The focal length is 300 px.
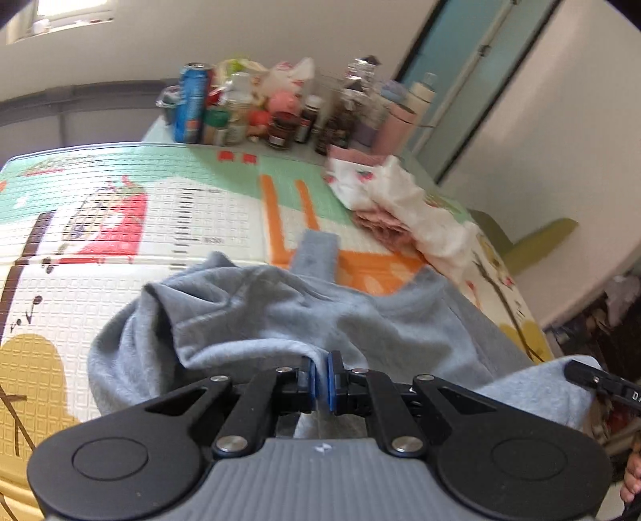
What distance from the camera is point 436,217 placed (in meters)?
0.540

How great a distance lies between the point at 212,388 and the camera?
0.085 m

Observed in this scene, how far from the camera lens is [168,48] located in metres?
0.806

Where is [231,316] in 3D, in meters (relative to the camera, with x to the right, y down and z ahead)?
(-0.082, 0.033, 0.258)

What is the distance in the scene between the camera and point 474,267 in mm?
588

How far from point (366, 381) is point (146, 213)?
0.408 m

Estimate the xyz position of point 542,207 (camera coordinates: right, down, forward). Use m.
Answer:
(1.293, -0.427, 1.381)

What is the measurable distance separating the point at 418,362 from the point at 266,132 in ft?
1.827

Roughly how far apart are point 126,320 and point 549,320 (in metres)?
1.995

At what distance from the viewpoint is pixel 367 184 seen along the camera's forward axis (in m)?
0.504

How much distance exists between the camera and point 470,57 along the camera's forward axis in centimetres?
135.5

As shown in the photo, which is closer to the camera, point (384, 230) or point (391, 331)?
point (391, 331)

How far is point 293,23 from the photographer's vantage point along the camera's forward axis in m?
0.887

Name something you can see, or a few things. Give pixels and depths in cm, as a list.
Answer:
- grey sweatshirt (257, 317): 28.2 cm
- colourful play mat (120, 225): 34.4 cm
- blue can (194, 102): 45.1 cm

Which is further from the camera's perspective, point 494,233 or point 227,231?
point 494,233

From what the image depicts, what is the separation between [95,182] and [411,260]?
0.566 metres

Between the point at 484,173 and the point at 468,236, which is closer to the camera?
the point at 468,236

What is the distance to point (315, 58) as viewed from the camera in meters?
1.043
